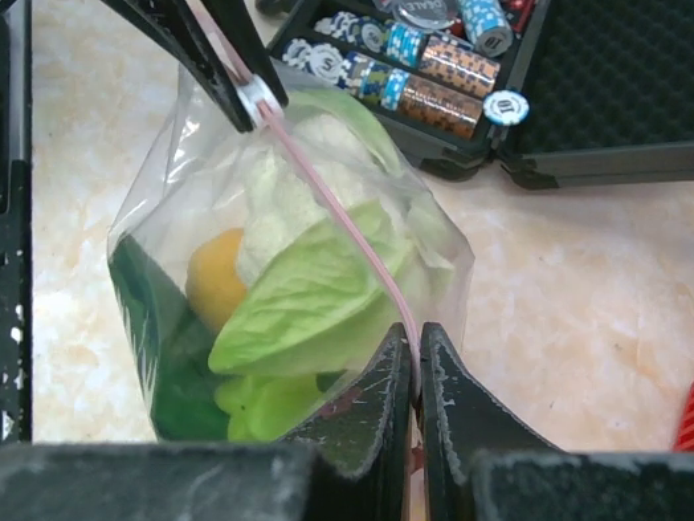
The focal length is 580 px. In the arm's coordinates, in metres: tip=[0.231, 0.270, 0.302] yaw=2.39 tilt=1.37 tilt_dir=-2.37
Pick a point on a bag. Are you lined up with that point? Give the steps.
Bag: pixel (260, 312)
Going straight down, the gripper lands at: (323, 479)
Gap right in the image ≈ -0.043 m
Gap up in the image ≈ 0.021 m
Image right, in the arm's axes = (cos(yaw), sin(yaw)) = (cos(2.39), sin(2.39)) = (-0.731, 0.683)
Image up, in the arm's axes = (-sin(yaw), cos(yaw)) = (-0.683, -0.731)
Move = gap right × image right + gap up × image up = -0.043 × (-0.731, 0.683) + 0.021 × (-0.683, -0.731) = (0.017, -0.045) m
Goal = tip + move = (0.231, 0.270) + (0.017, -0.045) = (0.248, 0.225) m
Length of the move = √(0.017² + (-0.045)²) = 0.048 m
Lined up (within 0.02 m)? 0.048 ≥ 0.02, so no
